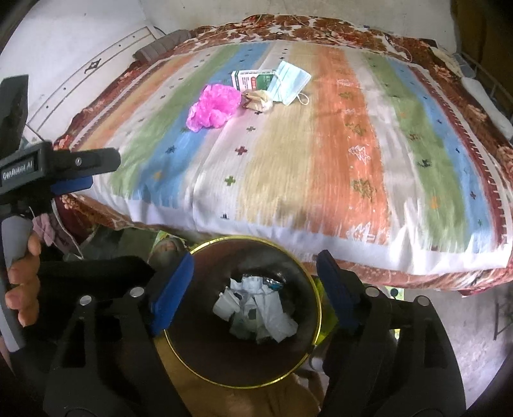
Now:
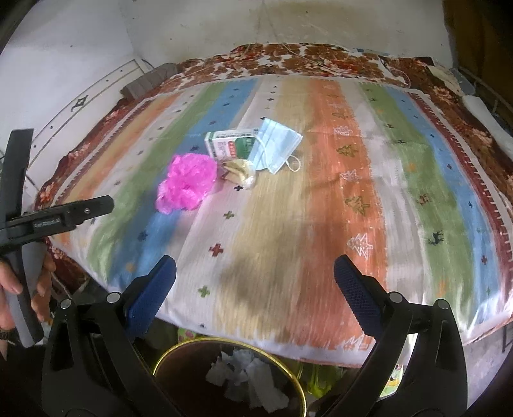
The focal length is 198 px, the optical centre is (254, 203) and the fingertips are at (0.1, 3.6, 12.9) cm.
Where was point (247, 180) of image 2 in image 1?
[267, 103]
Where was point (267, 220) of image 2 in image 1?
[283, 132]
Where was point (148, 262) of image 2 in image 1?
[176, 168]
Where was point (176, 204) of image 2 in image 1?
[205, 121]
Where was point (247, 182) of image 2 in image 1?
[267, 105]
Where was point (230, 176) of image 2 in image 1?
[250, 105]
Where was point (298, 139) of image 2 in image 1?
[308, 77]
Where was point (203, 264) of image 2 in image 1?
[229, 160]
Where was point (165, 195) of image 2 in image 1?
[196, 113]
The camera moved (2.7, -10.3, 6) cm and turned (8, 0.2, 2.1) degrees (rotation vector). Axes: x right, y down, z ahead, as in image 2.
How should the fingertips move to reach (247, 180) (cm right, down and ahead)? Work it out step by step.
In image 1: (267, 103)
Lens distortion: too large to triangulate
Depth by eye ~ 30.3 cm
Right of the camera = (x - centre x) * depth / focal length = (247 - 254) * 30.3 / 198 = -1.1 cm
Down from the camera = (y - centre y) * depth / focal length = (180 - 203) * 30.3 / 198 = -3.5 cm
Offset = (right, down, depth) - fingertips = (-1.1, -3.5, 30.3) - (0.1, 3.6, 12.9) = (-1.2, -7.1, 17.4) cm
Would closing now pinch that exact spot? no
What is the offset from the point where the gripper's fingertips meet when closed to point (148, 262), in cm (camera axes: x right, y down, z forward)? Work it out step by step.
In image 1: (176, 168)
Lens distortion: too large to triangulate
Depth by eye ~ 26.6 cm
Right of the camera ~ -16.6 cm
Down from the camera ~ 9.3 cm
Offset = (right, down, depth) - fingertips = (-16.6, 9.3, 26.6) - (0.1, 3.6, 12.9) = (-16.7, 5.7, 13.7) cm
Would closing now pinch that exact spot? no
